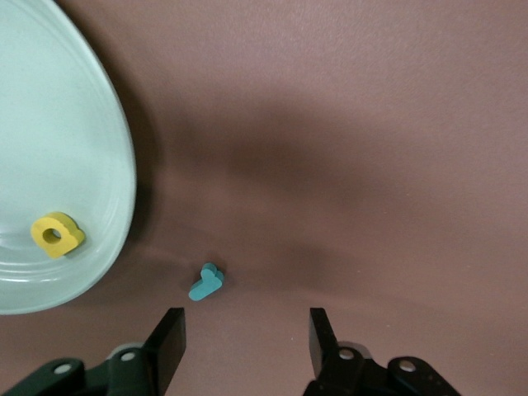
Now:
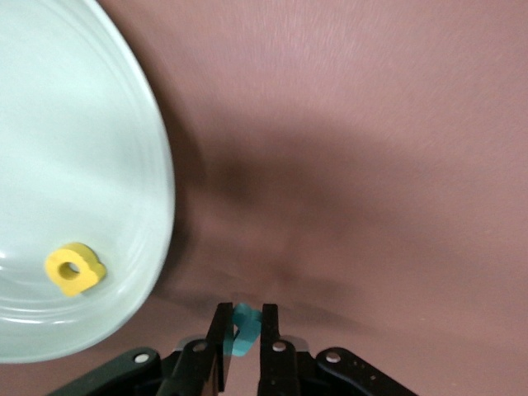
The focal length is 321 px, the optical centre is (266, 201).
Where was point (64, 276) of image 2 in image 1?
[48, 241]
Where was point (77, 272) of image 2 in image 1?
[59, 237]
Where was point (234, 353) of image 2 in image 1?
[198, 304]
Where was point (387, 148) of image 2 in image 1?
[321, 126]
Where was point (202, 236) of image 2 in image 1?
[166, 204]
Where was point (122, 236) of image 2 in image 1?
[96, 205]
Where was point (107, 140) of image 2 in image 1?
[78, 121]
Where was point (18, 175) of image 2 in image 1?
[1, 152]
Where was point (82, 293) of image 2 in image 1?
[64, 255]
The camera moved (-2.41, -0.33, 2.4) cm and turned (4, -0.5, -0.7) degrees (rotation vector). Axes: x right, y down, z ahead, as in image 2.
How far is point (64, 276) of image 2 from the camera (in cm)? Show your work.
In image 1: (48, 241)
Lens distortion: small
With the camera's turn undone = (48, 241) rotated by (-4, 0.5, 0.7) degrees = (49, 261)
Disparity in x = 49 − 64 = -15 px
Pixels from centre = 49 − 266 = -217 px
Depth = (focal length × move right − pixels from centre × move ahead) ÷ disparity = (321 × (-2.41) − (-217) × 2.4) ÷ (-15) = (-773.61 − (-520.8)) ÷ (-15) = -252.81 ÷ (-15) = 16.9 cm
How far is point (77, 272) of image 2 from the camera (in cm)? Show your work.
In image 1: (59, 237)
Lens distortion: small
With the camera's turn undone = (59, 237) rotated by (-4, 0.5, 0.7) degrees = (60, 257)
Disparity in x = 60 − 77 = -17 px
Pixels from centre = 60 − 266 = -206 px
Depth = (focal length × move right − pixels from centre × move ahead) ÷ disparity = (321 × (-2.41) − (-206) × 2.4) ÷ (-17) = (-773.61 − (-494.4)) ÷ (-17) = -279.21 ÷ (-17) = 16.4 cm
